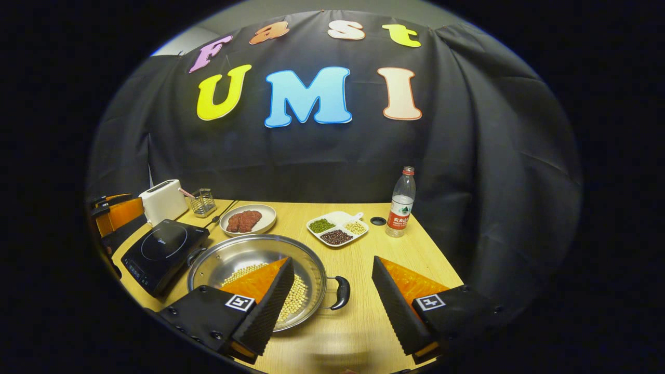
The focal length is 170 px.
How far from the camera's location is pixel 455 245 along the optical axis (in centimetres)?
60.0

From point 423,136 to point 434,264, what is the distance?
561mm

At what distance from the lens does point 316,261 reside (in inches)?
11.06

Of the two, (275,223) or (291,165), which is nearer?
(275,223)

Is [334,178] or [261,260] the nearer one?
[261,260]

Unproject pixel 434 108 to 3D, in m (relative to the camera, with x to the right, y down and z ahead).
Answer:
(0.437, -0.408, 0.548)

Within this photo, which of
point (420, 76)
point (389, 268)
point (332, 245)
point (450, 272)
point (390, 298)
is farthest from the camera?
point (420, 76)

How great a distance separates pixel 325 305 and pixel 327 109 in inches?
27.91

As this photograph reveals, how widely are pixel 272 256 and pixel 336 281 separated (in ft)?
0.512

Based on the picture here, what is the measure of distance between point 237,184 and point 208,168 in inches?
8.30

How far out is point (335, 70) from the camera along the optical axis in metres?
0.534

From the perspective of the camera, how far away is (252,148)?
0.666m

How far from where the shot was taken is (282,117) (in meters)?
0.614

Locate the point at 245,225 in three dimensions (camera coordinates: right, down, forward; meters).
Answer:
(-0.287, 0.129, 0.485)

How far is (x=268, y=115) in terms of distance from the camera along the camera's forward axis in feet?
2.008

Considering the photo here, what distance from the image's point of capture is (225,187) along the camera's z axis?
0.743 meters

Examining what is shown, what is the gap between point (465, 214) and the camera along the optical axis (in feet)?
1.809

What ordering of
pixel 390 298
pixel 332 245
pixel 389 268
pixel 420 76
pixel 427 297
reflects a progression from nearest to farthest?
pixel 427 297 < pixel 390 298 < pixel 389 268 < pixel 332 245 < pixel 420 76

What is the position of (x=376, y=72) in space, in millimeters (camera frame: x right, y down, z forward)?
(183, -573, 530)

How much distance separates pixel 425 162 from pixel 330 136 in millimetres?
419

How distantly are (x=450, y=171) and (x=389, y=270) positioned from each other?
0.668 metres

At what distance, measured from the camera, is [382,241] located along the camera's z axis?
436mm
